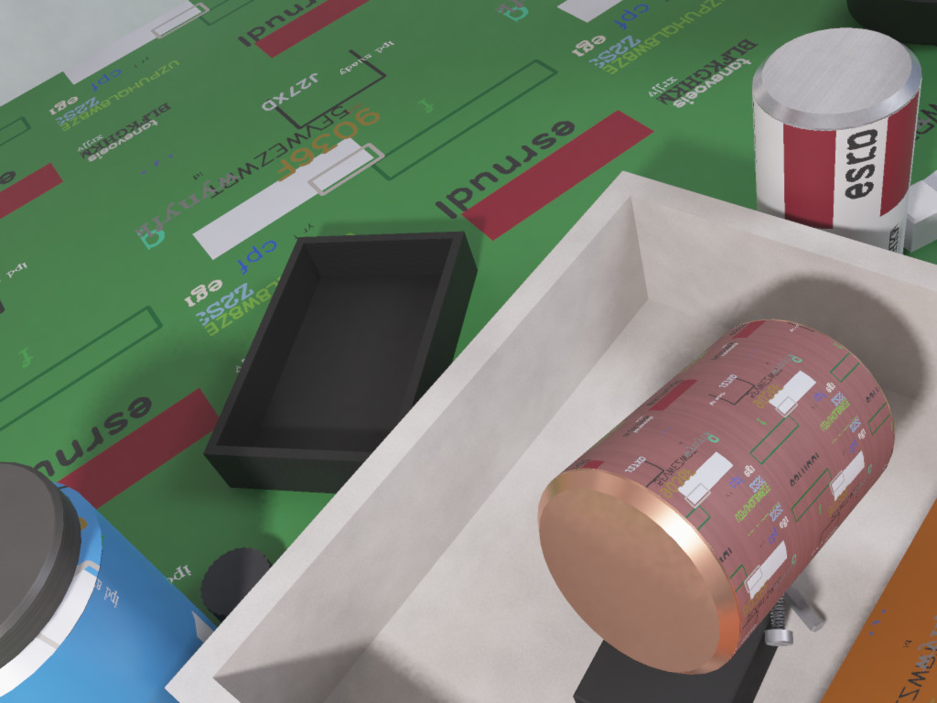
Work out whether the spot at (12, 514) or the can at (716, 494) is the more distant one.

The spot at (12, 514).

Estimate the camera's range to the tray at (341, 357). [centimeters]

53.9 centimetres.

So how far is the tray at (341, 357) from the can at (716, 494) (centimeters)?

29.7 centimetres.

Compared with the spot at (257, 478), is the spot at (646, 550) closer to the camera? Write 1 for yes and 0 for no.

1

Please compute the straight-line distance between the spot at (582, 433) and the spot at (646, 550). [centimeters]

18.5 centimetres.

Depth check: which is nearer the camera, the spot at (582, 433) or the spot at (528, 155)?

The spot at (582, 433).

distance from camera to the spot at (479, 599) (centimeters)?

42.6 centimetres.

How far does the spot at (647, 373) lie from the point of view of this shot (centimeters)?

48.0 centimetres.

